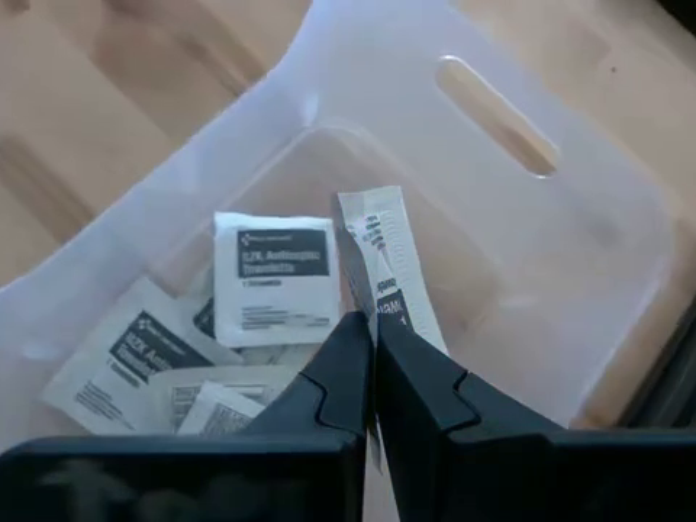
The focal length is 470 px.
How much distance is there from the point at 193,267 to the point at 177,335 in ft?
0.093

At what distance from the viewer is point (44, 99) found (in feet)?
0.647

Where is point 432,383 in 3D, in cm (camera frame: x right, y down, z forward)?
(1.3, 1.9, 7.3)

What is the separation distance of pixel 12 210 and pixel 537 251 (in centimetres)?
23.2

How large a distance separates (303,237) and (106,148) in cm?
9.4

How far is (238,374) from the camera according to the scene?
17.8 cm

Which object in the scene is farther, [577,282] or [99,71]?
[577,282]

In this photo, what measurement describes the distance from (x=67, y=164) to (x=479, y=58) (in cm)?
16.7

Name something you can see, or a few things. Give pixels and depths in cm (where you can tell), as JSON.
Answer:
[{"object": "packet", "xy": [383, 276]}, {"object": "tub", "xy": [554, 248], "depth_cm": 23.2}]

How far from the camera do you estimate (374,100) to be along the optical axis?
0.755ft

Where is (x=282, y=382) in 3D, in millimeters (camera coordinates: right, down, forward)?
(-25, 46, 181)

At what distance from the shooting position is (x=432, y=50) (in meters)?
0.162

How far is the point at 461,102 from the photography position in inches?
9.47

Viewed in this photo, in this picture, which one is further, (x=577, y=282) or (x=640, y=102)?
(x=640, y=102)

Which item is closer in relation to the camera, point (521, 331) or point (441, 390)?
point (441, 390)

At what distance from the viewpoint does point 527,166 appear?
239mm

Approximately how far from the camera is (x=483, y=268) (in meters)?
0.222

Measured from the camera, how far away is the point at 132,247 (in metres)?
0.192
